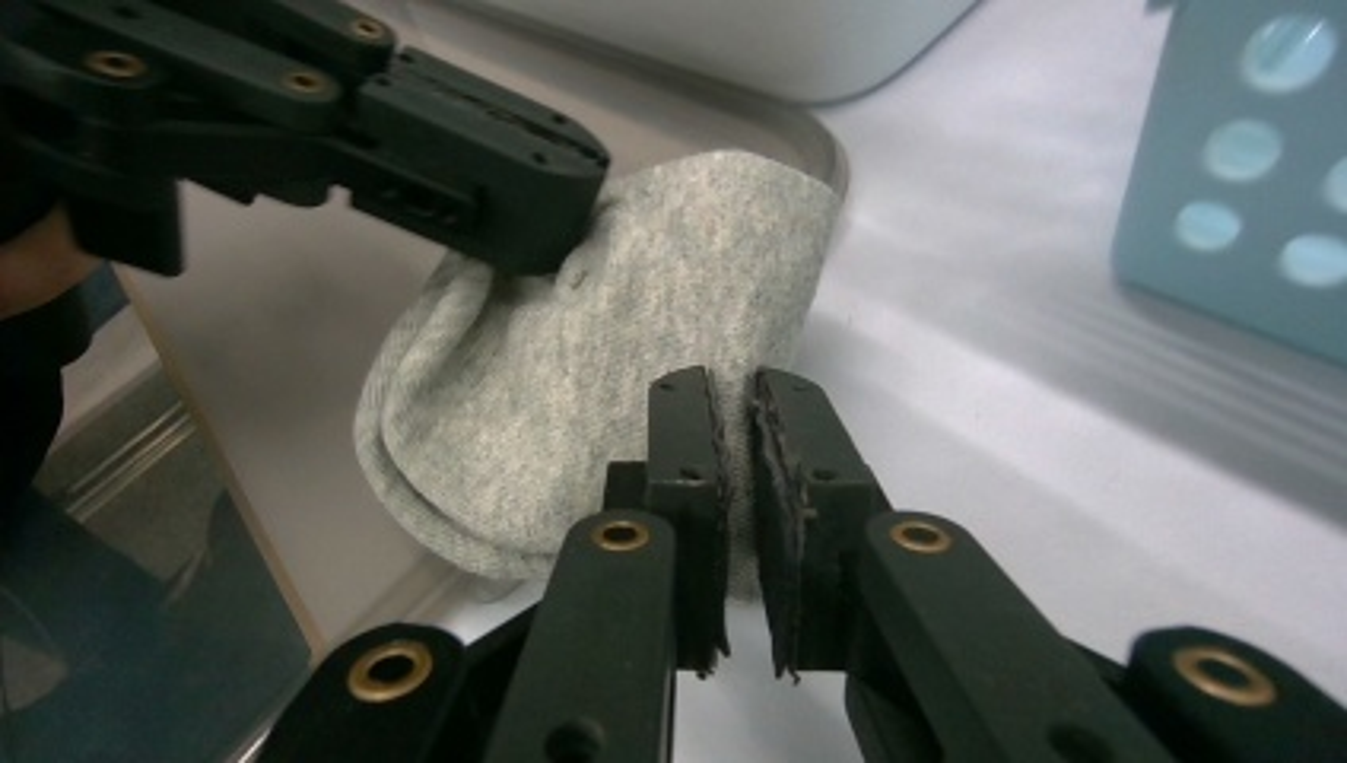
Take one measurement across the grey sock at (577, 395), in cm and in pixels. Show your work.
Physical size ≈ 6.1 cm
Edge pixels: (537, 574), (627, 181)
Size in the image = √((627 - 537)² + (574 - 181)²) = 403 px
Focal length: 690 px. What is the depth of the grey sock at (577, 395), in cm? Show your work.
Distance from the camera = focal length · physical size / size in the image = 690 · 6.1 / 403 = 10.4 cm
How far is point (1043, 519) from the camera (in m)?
0.114
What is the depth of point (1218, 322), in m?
0.124
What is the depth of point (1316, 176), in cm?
9.4
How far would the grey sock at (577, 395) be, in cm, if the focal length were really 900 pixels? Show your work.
Distance from the camera = focal length · physical size / size in the image = 900 · 6.1 / 403 = 13.6 cm
